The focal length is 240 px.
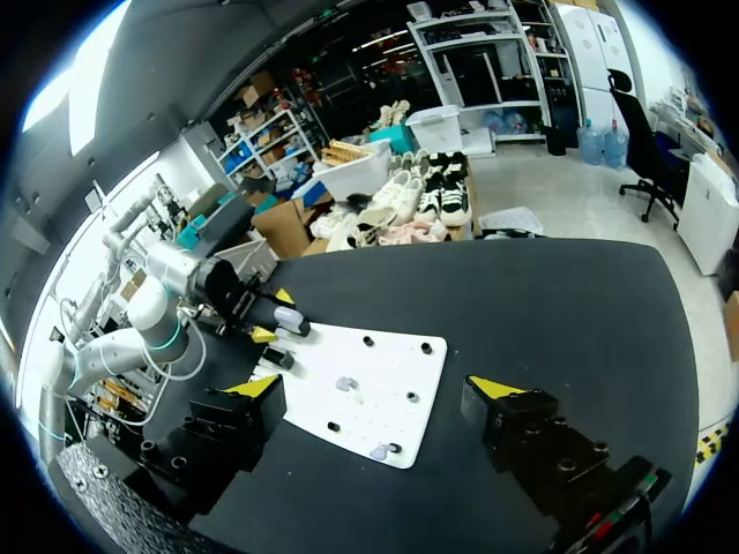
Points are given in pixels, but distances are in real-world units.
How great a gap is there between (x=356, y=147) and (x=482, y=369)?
133.7 centimetres

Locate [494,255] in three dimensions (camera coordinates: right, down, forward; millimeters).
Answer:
(184, -52, 340)

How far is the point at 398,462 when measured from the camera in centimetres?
20.3

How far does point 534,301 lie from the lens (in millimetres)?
264

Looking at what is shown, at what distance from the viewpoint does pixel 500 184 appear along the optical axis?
5.864 feet

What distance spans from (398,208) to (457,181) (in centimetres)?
25.6

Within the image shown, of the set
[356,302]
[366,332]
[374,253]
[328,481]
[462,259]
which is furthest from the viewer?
[374,253]

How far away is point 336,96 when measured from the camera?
115.43 inches

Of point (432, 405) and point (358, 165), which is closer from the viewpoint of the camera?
point (432, 405)

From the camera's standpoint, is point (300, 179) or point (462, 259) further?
point (300, 179)

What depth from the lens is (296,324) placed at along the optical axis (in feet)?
1.125

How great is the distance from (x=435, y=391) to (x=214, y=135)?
5.844 meters

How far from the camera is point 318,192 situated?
215.6 centimetres

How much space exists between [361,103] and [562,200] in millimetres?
3216

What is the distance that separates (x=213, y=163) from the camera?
3674 mm

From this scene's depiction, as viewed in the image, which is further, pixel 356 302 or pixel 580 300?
pixel 356 302

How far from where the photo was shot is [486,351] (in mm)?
254

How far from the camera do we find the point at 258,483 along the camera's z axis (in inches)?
9.17

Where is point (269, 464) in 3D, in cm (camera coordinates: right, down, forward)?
(-14.6, 24.3, 25.1)

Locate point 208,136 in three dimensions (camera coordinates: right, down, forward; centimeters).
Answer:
(-346.4, -319.5, 343.6)

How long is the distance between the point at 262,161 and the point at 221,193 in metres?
0.939

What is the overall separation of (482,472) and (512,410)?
0.569 feet

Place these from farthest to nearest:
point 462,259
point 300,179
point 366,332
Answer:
point 300,179 → point 462,259 → point 366,332
